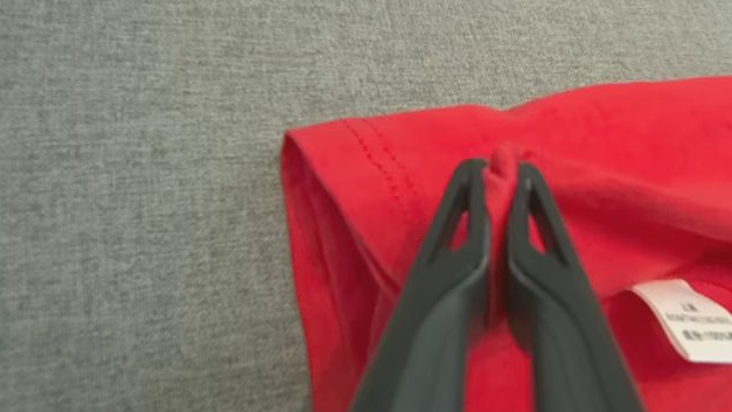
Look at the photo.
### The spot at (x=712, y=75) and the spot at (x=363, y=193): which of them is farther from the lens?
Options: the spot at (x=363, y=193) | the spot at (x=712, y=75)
the spot at (x=712, y=75)

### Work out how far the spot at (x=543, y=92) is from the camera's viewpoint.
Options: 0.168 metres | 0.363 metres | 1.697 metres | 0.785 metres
0.168 metres

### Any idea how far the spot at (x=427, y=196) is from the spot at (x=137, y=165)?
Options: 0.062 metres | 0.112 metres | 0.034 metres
0.062 metres

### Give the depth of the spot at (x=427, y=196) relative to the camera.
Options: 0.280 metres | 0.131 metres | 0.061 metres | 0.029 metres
0.131 metres

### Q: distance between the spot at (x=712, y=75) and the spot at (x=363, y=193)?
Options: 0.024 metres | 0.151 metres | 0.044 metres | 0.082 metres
0.151 metres

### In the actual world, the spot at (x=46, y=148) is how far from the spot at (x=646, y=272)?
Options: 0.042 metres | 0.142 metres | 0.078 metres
0.142 metres

